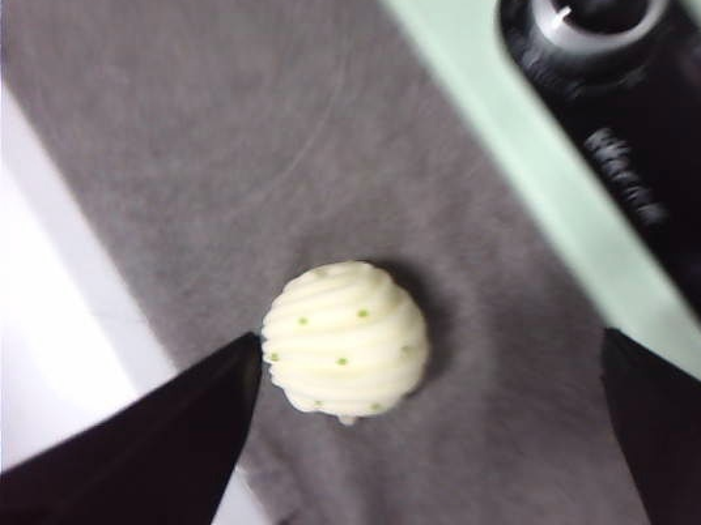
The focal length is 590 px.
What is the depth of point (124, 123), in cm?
23.6
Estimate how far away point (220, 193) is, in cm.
23.1
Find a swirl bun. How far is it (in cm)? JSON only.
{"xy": [345, 338], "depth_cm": 19.1}
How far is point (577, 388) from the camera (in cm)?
21.5
